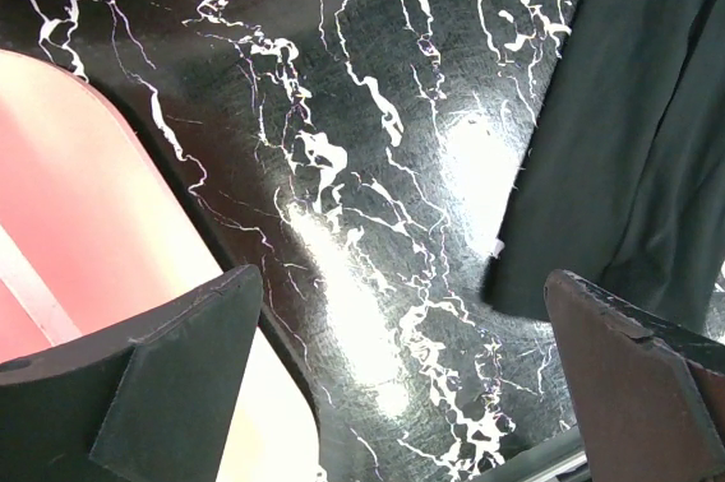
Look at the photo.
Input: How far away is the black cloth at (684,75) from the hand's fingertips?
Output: 335 millimetres
